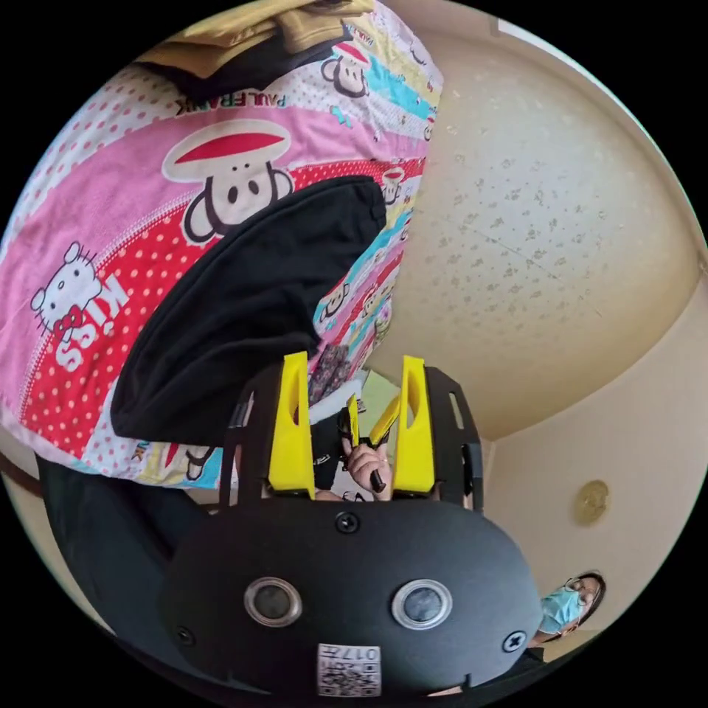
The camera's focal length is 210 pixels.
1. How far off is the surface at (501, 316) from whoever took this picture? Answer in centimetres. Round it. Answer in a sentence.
From the lens, the surface at (501, 316) is about 171 cm away.
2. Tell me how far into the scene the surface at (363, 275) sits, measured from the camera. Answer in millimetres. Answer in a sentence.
Relative to the camera, the surface at (363, 275) sits at a depth of 1109 mm.
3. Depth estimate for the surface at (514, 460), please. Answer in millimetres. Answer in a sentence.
Seen from the camera, the surface at (514, 460) lies at a depth of 2693 mm.
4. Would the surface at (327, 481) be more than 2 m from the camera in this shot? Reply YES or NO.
NO
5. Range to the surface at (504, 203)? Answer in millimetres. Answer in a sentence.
Along the camera's viewing axis, the surface at (504, 203) is 991 mm out.
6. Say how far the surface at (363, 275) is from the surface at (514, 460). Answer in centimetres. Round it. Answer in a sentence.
A string stretched from the surface at (363, 275) to the surface at (514, 460) would measure 376 cm.
